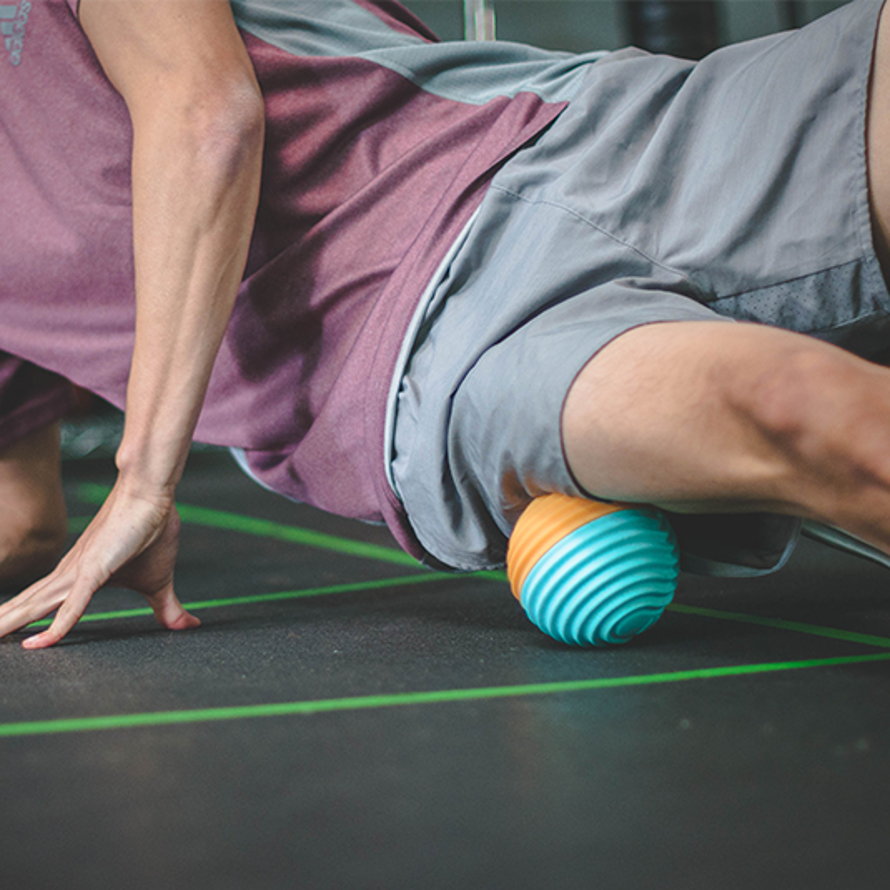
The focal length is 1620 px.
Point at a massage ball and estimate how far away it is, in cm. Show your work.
Position in the image: (593, 568)
Edges: (508, 554), (676, 583)
Size in the image = sqrt((676 - 508)^2 + (583 - 554)^2) = 170 px
Real size: about 11.8 cm
Depth = focal length * real size / size in the image = 1620 * 11.8 / 170 = 112.4 cm
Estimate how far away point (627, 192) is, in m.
1.20
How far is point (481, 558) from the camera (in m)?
1.26
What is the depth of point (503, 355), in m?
1.15
